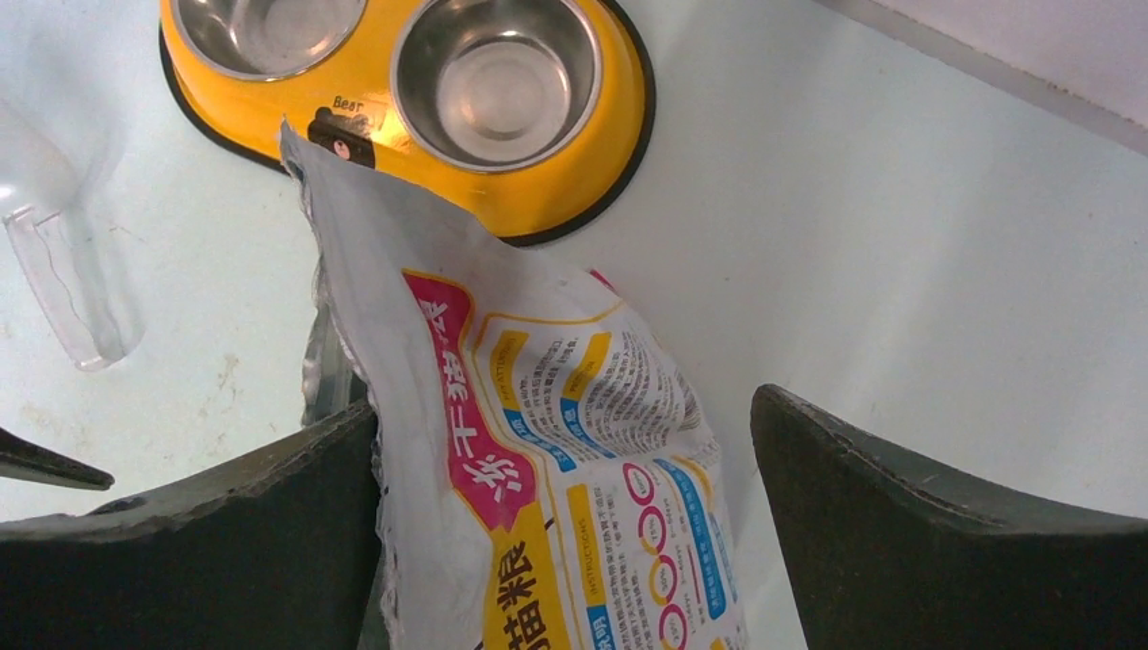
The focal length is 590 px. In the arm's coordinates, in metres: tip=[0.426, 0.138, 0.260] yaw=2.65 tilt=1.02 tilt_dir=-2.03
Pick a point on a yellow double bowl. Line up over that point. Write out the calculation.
Yellow double bowl: at (532, 197)
Spot straight below the gripper: (588, 399)
Error right in the image ~ -0.041 m
Error up in the image ~ 0.134 m
Image right, in the arm's axes = (cos(yaw), sin(yaw)) = (cos(2.65), sin(2.65)) = (-0.882, 0.472)
Image up, in the arm's axes = (-sin(yaw), cos(yaw)) = (-0.472, -0.882)
Move = error right * image right + error up * image up = -0.041 * (-0.882, 0.472) + 0.134 * (-0.472, -0.882) = (-0.027, -0.138) m
Target = tip + move = (0.426, 0.138) + (-0.027, -0.138) = (0.399, 0.000) m
Distance to move = sqrt((-0.027)**2 + (-0.138)**2) = 0.141 m
Lined up already (within 0.02 m)? 0.141 >= 0.02, so no
